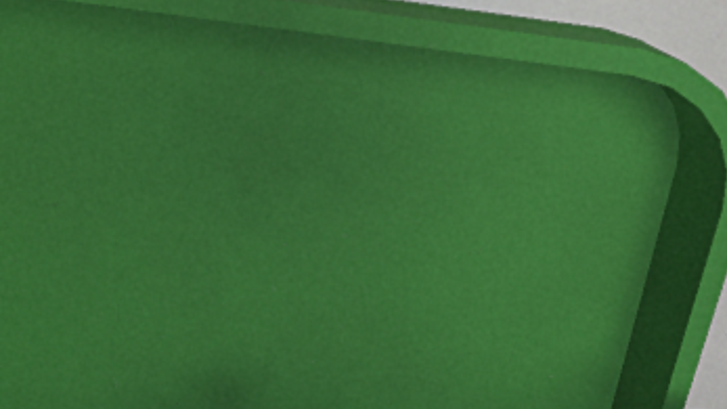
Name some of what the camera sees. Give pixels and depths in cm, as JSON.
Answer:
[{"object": "tray", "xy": [248, 238], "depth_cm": 16.1}]

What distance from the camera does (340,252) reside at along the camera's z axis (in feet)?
0.523

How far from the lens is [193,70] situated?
144mm

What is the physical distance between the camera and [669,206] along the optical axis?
0.140 meters

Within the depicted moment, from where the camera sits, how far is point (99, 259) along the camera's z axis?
0.169m

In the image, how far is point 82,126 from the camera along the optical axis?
0.154 m

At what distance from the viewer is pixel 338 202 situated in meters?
0.154

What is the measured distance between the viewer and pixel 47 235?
16.8 cm

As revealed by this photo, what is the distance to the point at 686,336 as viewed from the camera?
127 mm

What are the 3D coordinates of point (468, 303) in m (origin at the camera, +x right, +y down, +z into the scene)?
(0.029, 0.026, 0.161)
